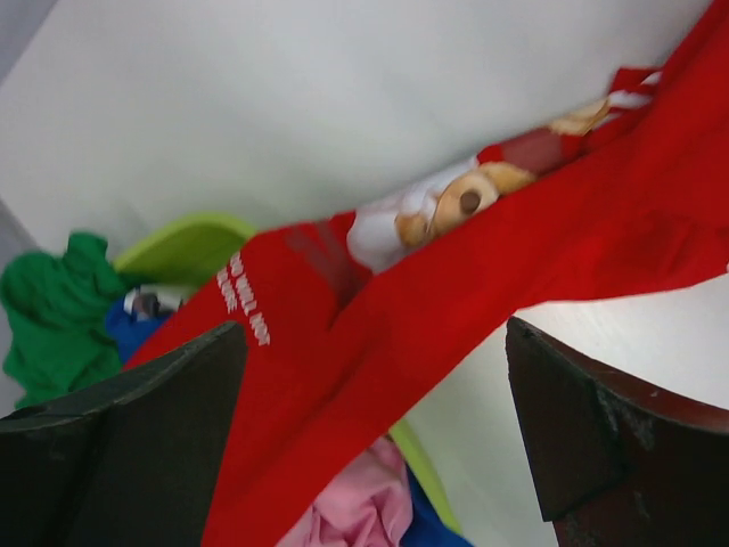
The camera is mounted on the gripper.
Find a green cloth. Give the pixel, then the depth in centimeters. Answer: [57, 307], 34.7cm
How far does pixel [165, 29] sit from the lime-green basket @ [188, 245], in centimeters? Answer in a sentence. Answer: The distance is about 20.1cm.
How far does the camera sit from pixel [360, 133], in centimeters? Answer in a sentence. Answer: Its depth is about 36.3cm.
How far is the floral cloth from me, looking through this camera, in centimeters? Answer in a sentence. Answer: I can't see the floral cloth here.
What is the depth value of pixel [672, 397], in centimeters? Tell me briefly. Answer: 8.4cm or so.
